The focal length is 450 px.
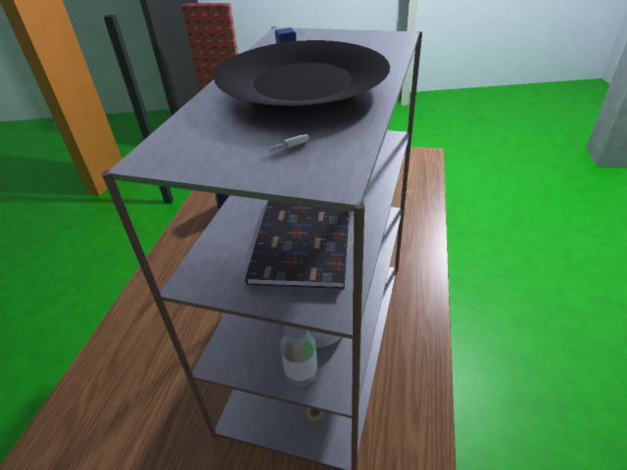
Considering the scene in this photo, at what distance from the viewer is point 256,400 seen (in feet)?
2.577

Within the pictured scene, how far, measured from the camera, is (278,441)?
72.9cm

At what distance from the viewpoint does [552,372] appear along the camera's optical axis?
1.747 metres

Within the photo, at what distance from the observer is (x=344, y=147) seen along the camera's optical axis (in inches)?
16.92

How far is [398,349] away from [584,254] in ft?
5.976

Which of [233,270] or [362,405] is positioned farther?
[362,405]

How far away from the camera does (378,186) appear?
2.211 feet

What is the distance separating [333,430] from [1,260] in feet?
7.902

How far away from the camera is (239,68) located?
0.571 meters

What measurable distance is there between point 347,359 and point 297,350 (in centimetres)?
10.7

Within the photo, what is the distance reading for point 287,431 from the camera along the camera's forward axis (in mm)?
741

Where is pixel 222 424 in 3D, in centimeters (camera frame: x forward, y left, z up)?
(75.6, 15.3, -32.0)

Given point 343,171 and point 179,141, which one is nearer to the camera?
point 343,171

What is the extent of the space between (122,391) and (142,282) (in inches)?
11.02

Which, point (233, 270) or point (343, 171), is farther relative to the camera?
point (233, 270)

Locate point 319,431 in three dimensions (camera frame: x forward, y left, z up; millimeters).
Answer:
(738, -11, -324)

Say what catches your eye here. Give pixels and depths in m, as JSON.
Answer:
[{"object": "plug", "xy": [290, 142], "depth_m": 0.429}, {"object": "bottle", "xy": [299, 356], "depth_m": 0.571}, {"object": "book", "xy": [300, 247], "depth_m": 0.562}, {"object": "plate", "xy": [302, 72], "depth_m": 0.572}]

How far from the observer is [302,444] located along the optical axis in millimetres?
724
